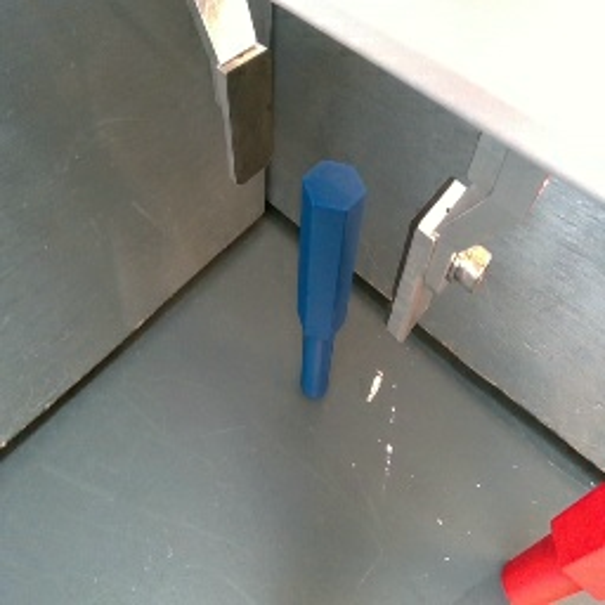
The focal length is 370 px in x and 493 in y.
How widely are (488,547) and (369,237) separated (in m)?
0.138

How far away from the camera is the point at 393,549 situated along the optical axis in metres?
0.165

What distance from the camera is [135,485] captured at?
0.175 meters

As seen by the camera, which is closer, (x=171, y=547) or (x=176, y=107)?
(x=171, y=547)

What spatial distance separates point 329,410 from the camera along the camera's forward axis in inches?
7.81

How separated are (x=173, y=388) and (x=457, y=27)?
0.180m

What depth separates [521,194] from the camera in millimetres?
86

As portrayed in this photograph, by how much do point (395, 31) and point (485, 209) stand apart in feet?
0.133

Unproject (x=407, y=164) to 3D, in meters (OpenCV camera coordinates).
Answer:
(0.068, -0.064, 0.224)

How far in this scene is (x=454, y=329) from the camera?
0.679ft

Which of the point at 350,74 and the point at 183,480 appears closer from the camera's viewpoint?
the point at 183,480

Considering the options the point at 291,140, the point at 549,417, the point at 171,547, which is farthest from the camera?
the point at 291,140

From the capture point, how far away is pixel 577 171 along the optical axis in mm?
62

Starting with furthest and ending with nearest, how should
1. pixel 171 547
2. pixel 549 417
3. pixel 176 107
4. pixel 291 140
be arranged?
pixel 291 140 > pixel 176 107 > pixel 549 417 > pixel 171 547

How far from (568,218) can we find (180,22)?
0.776 feet

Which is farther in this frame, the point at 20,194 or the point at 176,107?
the point at 176,107

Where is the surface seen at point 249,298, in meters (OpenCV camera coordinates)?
(-0.029, -0.003, 0.235)

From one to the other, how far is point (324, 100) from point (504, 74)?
0.199 meters

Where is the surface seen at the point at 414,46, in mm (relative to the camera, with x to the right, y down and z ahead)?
(24, -39, 74)

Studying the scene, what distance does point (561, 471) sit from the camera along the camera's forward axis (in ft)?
0.608

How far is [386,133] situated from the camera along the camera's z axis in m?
0.230

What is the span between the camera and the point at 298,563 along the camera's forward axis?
16.1cm

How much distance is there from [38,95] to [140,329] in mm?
104
